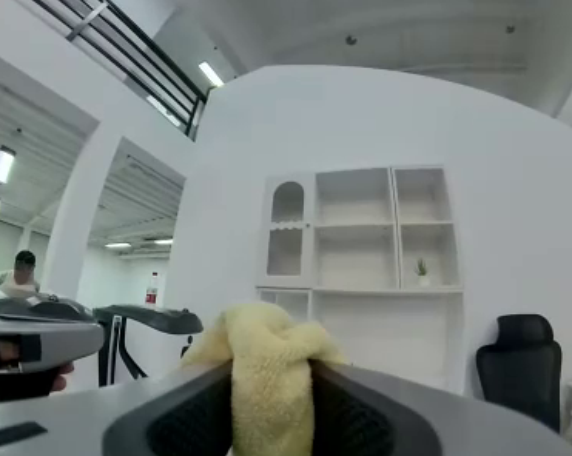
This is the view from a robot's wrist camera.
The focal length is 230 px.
Where in the image do you see the yellow terry cloth, and how far from the camera (in feet)? If it isn't there, say missing.
(273, 398), 0.3 ft
